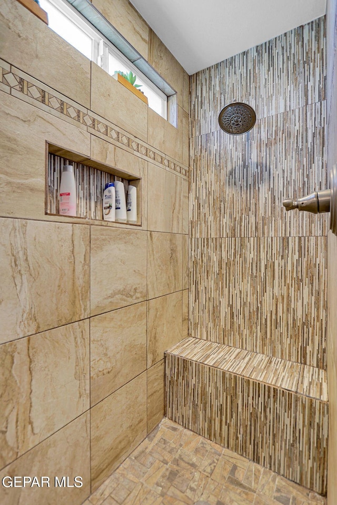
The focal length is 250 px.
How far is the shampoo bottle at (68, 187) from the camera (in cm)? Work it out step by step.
Edges: (67, 164), (67, 215)
Physical size ≈ 21.1 cm
Size in the image = 215 - 164 = 51 px
Distance = focal length * physical size / size in the image = 250 * 21.1 / 51 = 103.4 cm
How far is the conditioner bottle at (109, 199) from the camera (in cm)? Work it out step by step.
Edges: (108, 182), (108, 221)
Physical size ≈ 18.8 cm
Size in the image = 221 - 182 = 39 px
Distance = focal length * physical size / size in the image = 250 * 18.8 / 39 = 120.5 cm
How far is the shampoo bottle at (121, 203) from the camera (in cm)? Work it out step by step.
Edges: (119, 181), (121, 221)
Physical size ≈ 20.5 cm
Size in the image = sqrt((121 - 119)^2 + (221 - 181)^2) = 40 px
Distance = focal length * physical size / size in the image = 250 * 20.5 / 40 = 128.1 cm
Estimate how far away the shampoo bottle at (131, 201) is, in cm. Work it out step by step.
Edges: (131, 185), (131, 222)
Physical size ≈ 20.2 cm
Size in the image = 222 - 185 = 37 px
Distance = focal length * physical size / size in the image = 250 * 20.2 / 37 = 136.5 cm
